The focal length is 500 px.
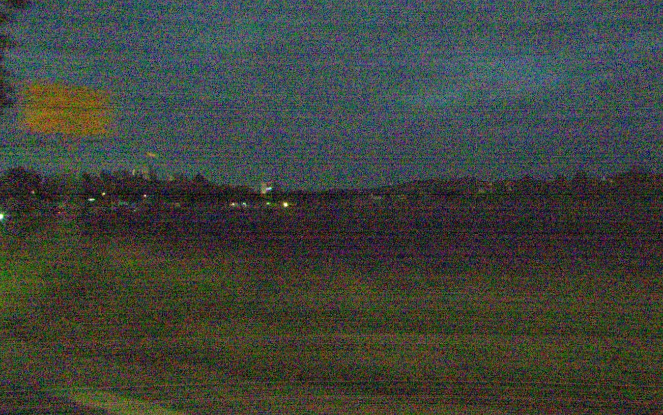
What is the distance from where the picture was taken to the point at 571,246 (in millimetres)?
19366

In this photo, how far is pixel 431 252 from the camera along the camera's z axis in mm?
19913

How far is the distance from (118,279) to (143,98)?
2.63 m

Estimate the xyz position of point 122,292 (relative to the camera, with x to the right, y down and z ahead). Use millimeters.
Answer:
(-2196, 869, 5686)

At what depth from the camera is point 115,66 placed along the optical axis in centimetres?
697

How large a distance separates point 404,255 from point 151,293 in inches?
576

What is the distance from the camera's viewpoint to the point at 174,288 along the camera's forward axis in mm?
5500

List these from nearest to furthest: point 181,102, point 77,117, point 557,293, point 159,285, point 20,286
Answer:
point 159,285, point 20,286, point 77,117, point 181,102, point 557,293

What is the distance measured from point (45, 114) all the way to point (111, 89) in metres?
0.84

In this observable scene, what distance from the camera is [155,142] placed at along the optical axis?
7384mm

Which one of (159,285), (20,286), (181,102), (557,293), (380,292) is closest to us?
(159,285)

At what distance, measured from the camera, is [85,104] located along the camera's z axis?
6.98 metres

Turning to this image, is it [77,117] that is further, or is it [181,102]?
[181,102]

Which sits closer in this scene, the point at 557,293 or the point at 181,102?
the point at 181,102

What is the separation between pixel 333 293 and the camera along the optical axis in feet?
41.1

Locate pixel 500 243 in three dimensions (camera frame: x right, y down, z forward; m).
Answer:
(7.81, 1.61, 22.18)

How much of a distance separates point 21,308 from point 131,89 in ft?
9.57

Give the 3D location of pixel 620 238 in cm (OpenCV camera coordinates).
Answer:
(1297, 134, 2101)

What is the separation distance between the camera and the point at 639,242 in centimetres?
1882

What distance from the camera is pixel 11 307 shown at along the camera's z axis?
6.28m

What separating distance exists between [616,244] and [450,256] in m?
7.25

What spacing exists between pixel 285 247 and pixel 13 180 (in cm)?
7140
